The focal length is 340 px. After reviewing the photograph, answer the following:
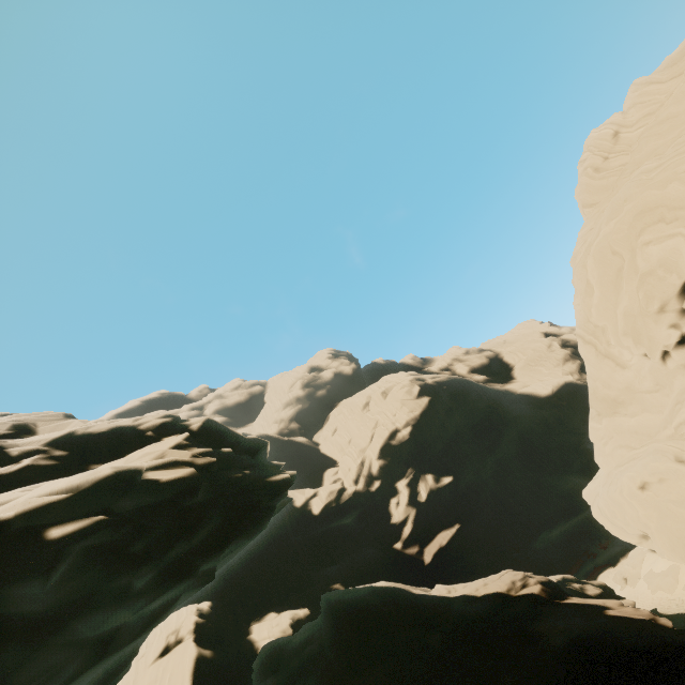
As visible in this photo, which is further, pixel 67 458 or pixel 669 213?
pixel 669 213

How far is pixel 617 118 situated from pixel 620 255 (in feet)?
72.1

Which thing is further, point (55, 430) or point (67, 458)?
point (55, 430)

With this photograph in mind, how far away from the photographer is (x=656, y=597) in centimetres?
2381

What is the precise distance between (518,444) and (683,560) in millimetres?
39852

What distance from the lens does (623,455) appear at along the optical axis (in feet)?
89.3

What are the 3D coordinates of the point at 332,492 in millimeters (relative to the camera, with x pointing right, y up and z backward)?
(-1557, -23023, -52438)

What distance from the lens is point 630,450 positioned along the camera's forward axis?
87.8 feet

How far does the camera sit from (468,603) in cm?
1564

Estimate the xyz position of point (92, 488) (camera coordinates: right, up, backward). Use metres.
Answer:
(-5.37, -3.14, -7.36)

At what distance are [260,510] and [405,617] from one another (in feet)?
37.4

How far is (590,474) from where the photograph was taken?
5688 cm

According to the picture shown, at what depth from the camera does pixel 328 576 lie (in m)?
40.8

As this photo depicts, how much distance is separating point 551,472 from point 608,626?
50.9 metres

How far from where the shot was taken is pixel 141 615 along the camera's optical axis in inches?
327

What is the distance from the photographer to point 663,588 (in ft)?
77.1

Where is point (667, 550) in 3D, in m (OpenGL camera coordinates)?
(21.70, -13.90, -22.88)

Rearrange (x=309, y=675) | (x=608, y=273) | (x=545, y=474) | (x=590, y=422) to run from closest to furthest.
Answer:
(x=309, y=675), (x=608, y=273), (x=590, y=422), (x=545, y=474)

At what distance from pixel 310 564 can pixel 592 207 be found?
5296 centimetres

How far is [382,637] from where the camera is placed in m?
15.2

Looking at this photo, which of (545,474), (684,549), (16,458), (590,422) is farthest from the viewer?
(545,474)

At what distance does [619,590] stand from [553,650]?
31225mm
